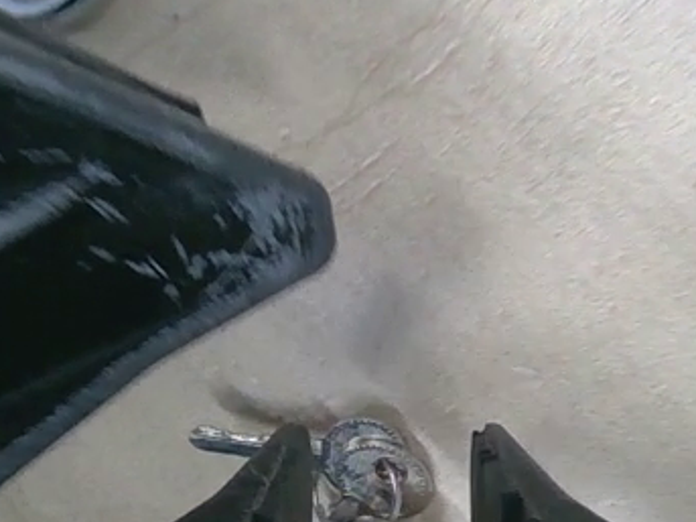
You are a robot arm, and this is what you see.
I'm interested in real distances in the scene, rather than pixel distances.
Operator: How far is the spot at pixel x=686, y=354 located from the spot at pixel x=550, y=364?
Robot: 2.4 cm
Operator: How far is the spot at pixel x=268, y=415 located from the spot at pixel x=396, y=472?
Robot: 3.0 cm
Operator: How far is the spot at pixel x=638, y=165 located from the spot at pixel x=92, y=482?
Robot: 13.9 cm
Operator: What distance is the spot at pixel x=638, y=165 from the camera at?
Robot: 14.6 cm
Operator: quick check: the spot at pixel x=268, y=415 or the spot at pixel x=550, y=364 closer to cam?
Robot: the spot at pixel x=550, y=364
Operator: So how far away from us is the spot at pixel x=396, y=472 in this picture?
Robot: 17.2 cm
